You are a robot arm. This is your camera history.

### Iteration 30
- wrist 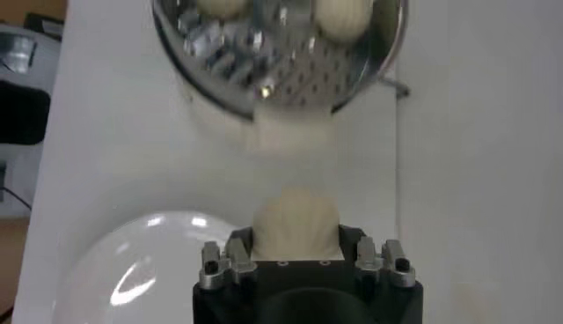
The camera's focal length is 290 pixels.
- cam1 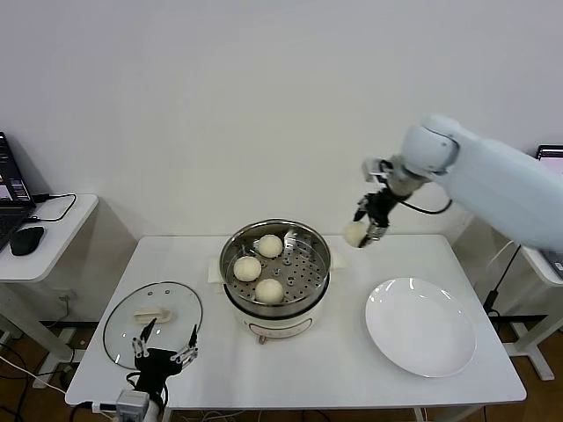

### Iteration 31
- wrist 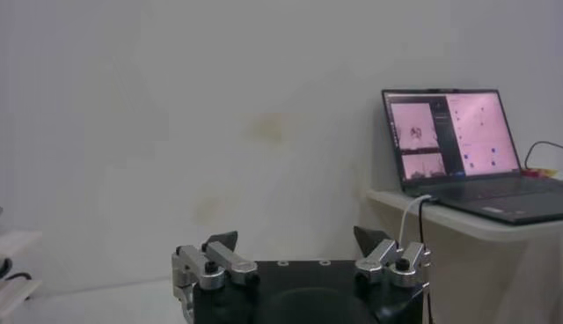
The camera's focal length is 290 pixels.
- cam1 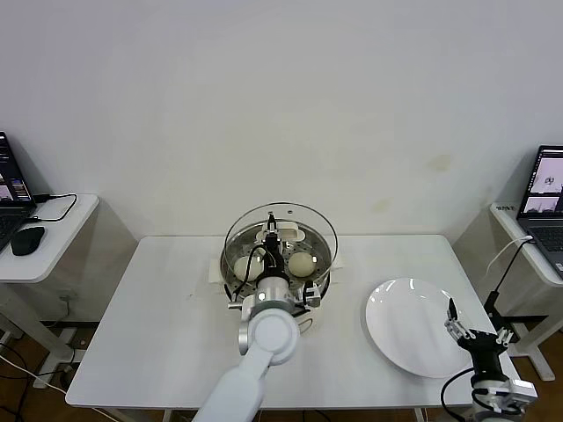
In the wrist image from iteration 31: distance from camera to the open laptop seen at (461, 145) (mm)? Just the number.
697

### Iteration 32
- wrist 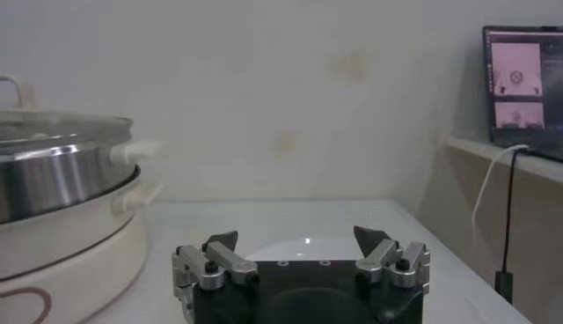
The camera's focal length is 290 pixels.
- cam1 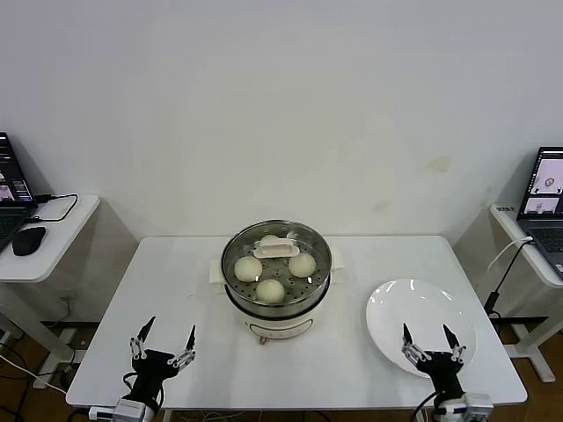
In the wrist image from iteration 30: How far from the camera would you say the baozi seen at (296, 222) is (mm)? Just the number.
224
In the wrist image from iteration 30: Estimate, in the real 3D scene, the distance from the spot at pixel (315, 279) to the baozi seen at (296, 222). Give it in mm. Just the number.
76
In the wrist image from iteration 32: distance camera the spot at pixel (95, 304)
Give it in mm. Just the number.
349
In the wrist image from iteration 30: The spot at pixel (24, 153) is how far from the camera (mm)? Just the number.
825
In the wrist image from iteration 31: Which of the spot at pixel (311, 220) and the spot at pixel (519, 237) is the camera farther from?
spot at pixel (311, 220)
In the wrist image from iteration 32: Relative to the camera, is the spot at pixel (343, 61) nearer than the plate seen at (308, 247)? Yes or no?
no
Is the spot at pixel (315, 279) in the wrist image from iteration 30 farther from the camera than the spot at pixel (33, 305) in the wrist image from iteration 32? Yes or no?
no
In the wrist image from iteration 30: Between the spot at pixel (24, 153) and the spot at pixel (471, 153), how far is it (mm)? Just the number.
1099
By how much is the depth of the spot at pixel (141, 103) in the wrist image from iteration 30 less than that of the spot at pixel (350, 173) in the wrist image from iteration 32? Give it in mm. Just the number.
249
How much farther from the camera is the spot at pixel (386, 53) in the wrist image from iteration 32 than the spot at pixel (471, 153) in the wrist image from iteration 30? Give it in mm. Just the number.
221
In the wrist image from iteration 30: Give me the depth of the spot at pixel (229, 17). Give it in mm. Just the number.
357
